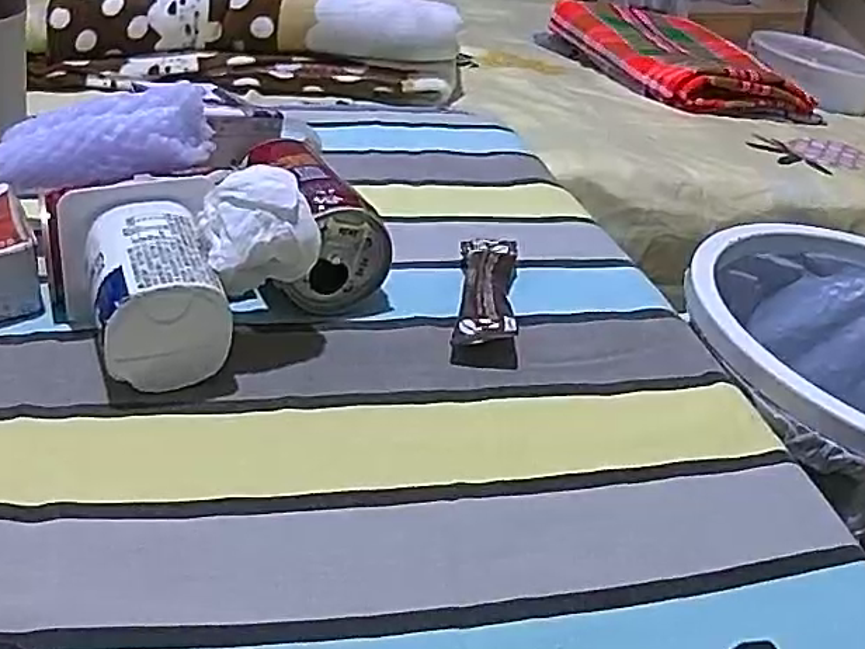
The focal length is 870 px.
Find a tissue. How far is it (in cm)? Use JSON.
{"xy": [254, 217], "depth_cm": 29.5}
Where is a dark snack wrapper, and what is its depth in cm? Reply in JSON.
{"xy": [489, 261], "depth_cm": 38.2}
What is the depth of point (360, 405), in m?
0.31
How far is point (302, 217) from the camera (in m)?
0.30
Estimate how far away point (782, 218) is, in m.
0.79
